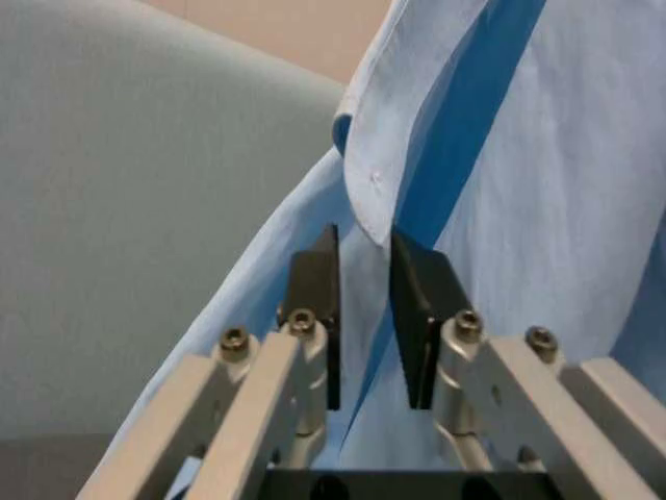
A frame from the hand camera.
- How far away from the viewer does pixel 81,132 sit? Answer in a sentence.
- The camera is separated from pixel 81,132 by 13.7 in.
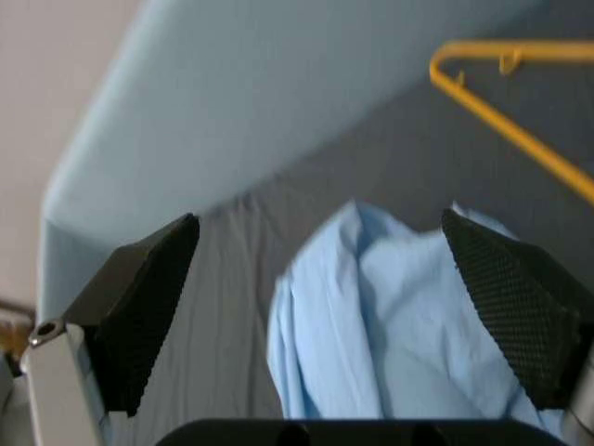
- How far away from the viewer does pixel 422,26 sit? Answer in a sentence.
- The camera is separated from pixel 422,26 by 18.7 in.
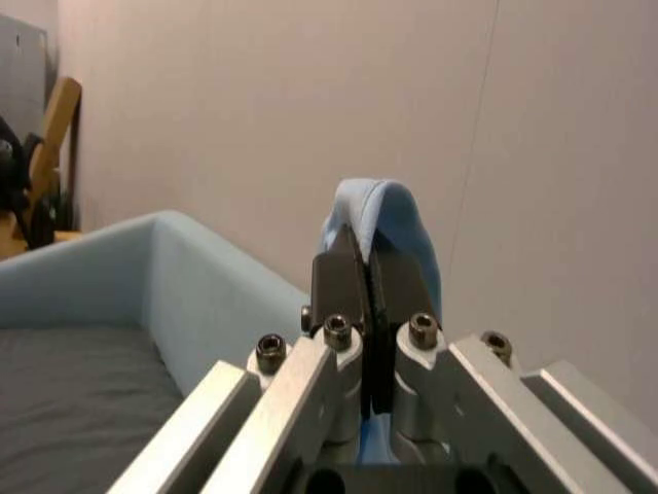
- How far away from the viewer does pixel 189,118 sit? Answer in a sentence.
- The camera is separated from pixel 189,118 by 55.0 in.
